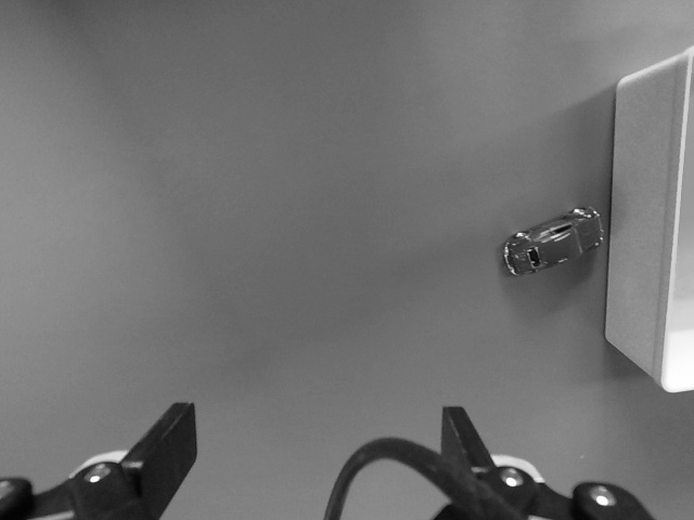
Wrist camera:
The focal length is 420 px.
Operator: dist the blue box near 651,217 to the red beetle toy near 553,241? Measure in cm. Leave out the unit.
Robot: 7.8
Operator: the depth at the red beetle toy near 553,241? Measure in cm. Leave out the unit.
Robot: 38.0
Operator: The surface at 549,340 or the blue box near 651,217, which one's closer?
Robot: blue box near 651,217
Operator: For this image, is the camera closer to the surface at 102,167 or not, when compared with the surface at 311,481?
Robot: Yes
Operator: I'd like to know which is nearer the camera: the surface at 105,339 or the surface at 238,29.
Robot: surface at 238,29
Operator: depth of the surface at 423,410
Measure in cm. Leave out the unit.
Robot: 46.5
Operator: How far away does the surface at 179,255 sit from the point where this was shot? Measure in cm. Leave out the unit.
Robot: 40.8
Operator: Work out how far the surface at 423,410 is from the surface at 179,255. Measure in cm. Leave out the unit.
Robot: 30.7
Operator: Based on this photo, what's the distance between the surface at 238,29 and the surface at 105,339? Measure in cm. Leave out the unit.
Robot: 32.6
